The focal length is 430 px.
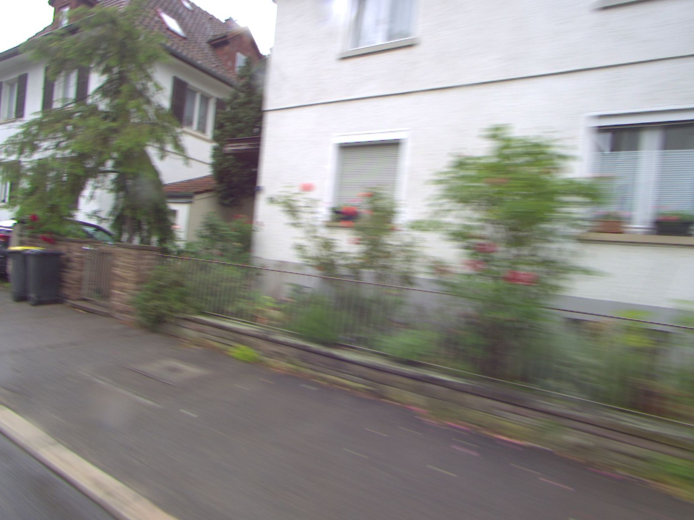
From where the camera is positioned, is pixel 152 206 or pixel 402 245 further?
pixel 152 206

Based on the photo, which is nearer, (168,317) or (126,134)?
(168,317)

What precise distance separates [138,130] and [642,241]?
30.8ft

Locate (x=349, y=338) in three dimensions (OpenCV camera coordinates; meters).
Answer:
(0.04, 0.89, 5.01)

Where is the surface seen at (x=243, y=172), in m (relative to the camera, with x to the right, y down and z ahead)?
(-2.83, -2.31, 11.83)

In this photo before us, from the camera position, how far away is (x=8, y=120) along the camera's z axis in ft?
56.6

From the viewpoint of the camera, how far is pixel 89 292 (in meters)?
7.71

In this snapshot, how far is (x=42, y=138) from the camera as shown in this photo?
894 cm

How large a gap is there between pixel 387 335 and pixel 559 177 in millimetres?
2523

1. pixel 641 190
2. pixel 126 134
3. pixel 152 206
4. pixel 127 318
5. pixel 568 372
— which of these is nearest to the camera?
pixel 568 372

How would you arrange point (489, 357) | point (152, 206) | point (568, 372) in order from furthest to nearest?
point (152, 206)
point (489, 357)
point (568, 372)

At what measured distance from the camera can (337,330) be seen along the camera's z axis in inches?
192

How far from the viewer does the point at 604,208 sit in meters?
3.20

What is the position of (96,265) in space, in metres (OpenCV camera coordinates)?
(-4.44, 0.11, 7.68)

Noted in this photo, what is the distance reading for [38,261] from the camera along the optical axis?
727cm

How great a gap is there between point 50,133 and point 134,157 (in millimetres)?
1601

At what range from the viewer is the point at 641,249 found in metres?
5.67

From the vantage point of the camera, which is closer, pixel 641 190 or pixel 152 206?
pixel 641 190

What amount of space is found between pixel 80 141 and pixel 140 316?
3027 millimetres

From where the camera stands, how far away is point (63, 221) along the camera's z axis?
7827mm

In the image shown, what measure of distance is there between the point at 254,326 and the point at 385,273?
74.3 inches

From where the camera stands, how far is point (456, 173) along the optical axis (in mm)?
4707

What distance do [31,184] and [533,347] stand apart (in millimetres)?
8290
